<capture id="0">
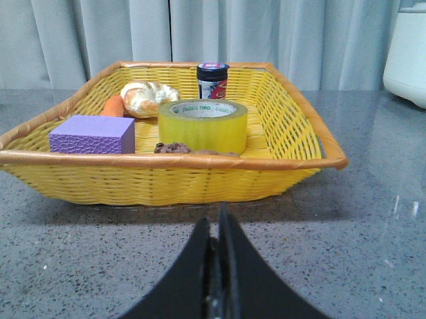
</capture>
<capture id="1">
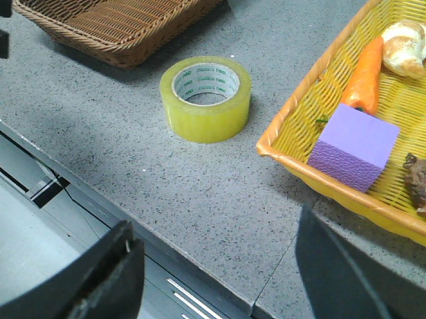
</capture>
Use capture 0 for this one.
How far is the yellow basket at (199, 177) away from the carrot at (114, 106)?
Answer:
24.0 cm
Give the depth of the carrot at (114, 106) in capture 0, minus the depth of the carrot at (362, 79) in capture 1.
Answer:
6.1 cm
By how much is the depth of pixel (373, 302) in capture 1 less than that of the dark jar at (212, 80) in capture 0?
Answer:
42.2 cm
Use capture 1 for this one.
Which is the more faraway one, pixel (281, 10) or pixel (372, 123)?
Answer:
pixel (281, 10)
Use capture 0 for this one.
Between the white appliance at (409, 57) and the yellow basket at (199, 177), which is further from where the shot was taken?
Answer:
the white appliance
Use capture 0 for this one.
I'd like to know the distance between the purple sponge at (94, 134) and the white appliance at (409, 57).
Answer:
57.0 cm
